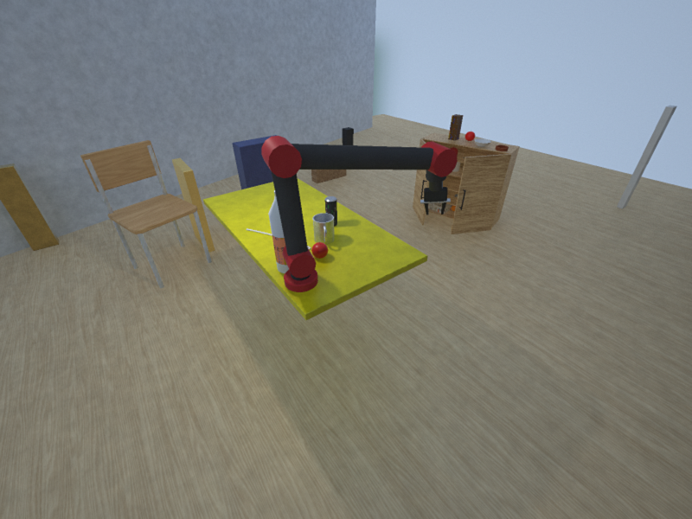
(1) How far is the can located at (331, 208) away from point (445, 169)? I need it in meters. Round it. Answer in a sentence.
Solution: I'd say 0.6 m.
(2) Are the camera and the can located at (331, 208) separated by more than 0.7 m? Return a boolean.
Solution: true
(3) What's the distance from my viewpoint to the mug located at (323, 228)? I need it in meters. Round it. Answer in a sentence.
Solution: Its depth is about 1.4 m.
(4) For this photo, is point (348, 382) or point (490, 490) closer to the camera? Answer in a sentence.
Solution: Point (490, 490) is closer to the camera.
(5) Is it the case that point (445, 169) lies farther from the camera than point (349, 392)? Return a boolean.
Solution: false
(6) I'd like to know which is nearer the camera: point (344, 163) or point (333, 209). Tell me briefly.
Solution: Point (344, 163), by the look of it.
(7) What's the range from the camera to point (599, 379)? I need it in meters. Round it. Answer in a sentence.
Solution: It's about 1.7 m away.
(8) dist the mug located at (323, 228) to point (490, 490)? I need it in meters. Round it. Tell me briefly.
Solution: Roughly 1.2 m in a straight line.
